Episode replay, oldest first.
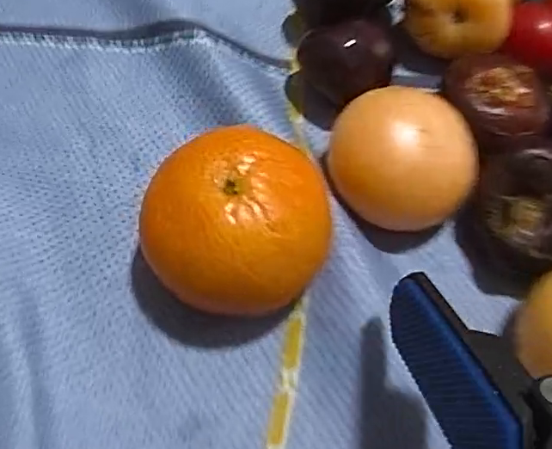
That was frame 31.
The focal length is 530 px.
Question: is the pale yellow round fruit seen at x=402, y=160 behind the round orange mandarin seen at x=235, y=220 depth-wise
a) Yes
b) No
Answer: a) Yes

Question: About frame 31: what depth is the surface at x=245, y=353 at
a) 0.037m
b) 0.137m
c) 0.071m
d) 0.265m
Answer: b) 0.137m

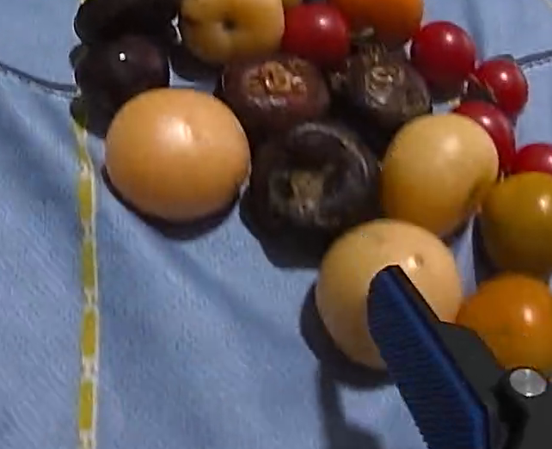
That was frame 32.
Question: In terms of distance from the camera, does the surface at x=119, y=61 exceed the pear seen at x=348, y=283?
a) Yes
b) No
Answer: a) Yes

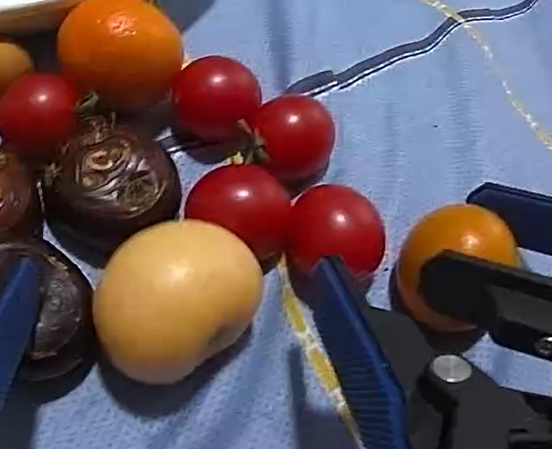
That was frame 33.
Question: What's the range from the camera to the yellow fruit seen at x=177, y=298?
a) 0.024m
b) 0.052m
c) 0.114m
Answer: c) 0.114m

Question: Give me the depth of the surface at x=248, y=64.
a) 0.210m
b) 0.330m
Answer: a) 0.210m

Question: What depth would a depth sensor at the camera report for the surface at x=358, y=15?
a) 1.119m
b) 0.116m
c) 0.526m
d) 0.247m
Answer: d) 0.247m

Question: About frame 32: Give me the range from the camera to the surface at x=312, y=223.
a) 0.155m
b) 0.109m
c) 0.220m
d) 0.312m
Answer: a) 0.155m

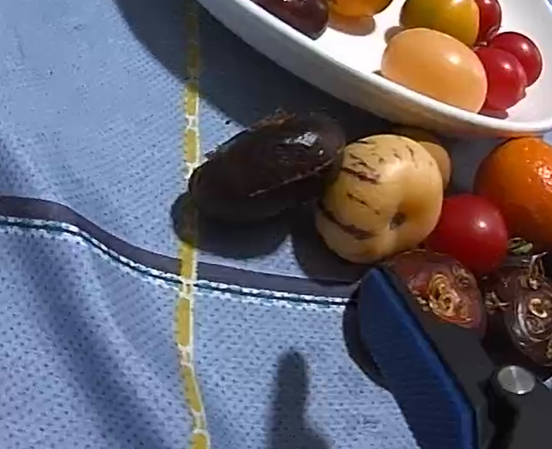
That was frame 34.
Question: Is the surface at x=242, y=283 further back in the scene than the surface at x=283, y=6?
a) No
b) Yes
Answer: a) No

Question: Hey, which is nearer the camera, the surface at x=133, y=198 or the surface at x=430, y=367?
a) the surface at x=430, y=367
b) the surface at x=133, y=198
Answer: a) the surface at x=430, y=367

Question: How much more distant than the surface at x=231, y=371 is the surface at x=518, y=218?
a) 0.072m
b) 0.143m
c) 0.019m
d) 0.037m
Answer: d) 0.037m

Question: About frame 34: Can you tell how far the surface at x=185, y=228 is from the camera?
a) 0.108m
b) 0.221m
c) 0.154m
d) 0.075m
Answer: c) 0.154m

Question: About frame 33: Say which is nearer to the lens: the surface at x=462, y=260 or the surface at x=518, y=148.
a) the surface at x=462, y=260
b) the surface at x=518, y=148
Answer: a) the surface at x=462, y=260

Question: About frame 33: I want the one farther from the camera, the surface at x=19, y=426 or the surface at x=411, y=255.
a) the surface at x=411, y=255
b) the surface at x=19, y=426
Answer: a) the surface at x=411, y=255

